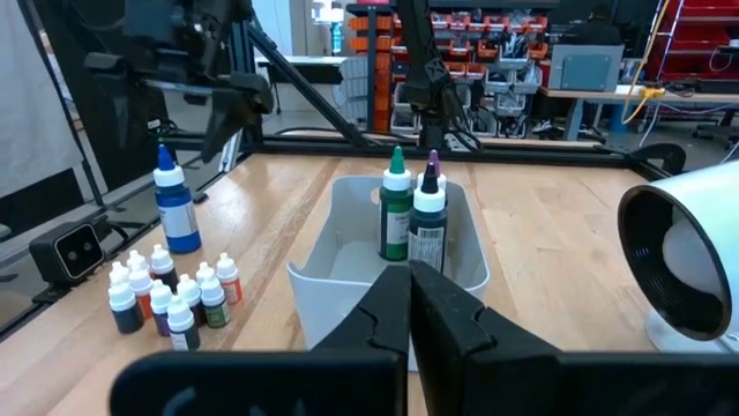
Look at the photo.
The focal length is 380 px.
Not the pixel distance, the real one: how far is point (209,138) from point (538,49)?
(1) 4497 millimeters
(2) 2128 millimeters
2
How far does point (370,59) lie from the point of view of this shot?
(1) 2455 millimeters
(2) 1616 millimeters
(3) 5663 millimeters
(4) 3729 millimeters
1
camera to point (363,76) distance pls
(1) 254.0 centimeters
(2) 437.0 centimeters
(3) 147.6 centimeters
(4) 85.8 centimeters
1
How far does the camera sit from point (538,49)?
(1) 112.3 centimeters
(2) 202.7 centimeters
2
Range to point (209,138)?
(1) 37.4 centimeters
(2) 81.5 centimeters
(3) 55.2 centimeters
1
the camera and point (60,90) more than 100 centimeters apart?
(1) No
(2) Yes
2
